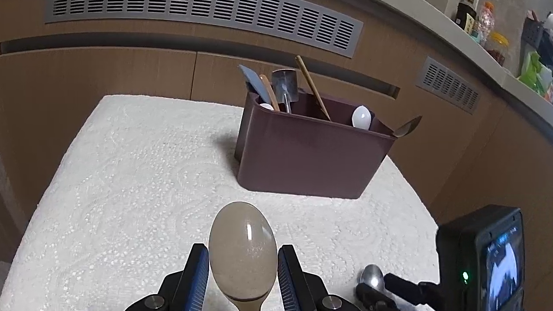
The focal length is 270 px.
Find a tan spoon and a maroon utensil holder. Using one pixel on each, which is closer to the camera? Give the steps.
Tan spoon: pixel (241, 236), depth ~ 12.3 cm
Maroon utensil holder: pixel (299, 152), depth ~ 28.3 cm
Depths: 12.3 < 28.3
Answer: tan spoon
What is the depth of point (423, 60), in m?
0.45
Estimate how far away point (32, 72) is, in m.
0.38
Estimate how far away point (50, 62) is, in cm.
37.8
